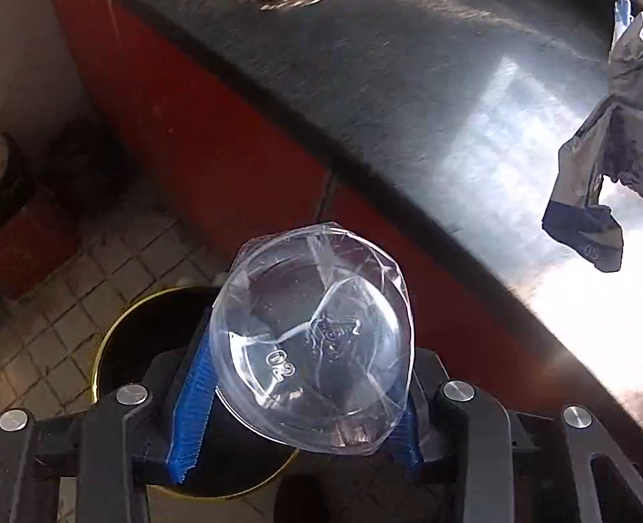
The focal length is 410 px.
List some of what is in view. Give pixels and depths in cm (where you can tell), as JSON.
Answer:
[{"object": "clear crushed plastic cup", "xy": [316, 349]}, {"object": "dark stone counter", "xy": [456, 63], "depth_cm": 26.2}]

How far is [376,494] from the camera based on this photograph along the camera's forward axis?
0.811 m

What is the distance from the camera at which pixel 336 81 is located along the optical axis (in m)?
0.236

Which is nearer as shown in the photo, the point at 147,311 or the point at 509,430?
the point at 509,430

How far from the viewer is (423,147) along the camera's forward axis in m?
0.226

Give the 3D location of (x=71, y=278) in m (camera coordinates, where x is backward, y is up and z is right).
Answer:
(-0.903, -0.058, -0.633)

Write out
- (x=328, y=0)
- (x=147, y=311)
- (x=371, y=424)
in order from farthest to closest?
1. (x=147, y=311)
2. (x=328, y=0)
3. (x=371, y=424)

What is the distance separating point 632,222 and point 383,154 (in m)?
0.196

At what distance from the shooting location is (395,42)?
26.0 centimetres

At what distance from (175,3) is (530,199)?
0.944ft

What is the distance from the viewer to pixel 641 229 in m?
0.233

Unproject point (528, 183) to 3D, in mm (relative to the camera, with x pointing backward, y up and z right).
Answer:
(-228, 45, 130)

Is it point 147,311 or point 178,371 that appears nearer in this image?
point 178,371

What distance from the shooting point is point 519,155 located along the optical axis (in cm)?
23.6

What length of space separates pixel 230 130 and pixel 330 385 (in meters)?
0.361

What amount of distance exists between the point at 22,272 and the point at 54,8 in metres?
0.622

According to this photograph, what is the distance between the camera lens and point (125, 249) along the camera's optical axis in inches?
37.59

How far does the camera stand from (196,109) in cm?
41.3
